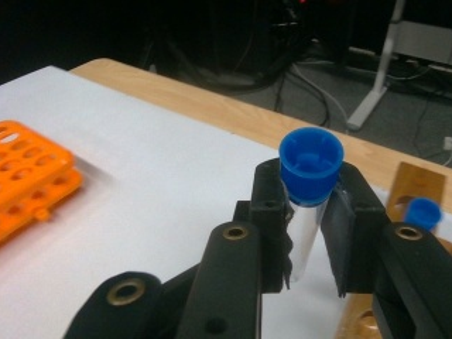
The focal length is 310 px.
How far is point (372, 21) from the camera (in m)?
1.867
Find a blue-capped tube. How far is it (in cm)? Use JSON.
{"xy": [310, 150], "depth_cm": 7.7}
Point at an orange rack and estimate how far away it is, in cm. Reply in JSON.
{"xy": [27, 177], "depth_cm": 28.0}
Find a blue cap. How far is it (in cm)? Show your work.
Pixel: (423, 213)
Edges: (407, 207), (440, 218)
Span in pixels = sqrt((440 - 407)^2 + (218 - 207)^2) = 35 px
True span: about 1.7 cm
Distance = focal length * true span / span in pixels = 310 * 1.7 / 35 = 15.1 cm
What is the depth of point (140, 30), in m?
1.471
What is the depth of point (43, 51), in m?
1.107
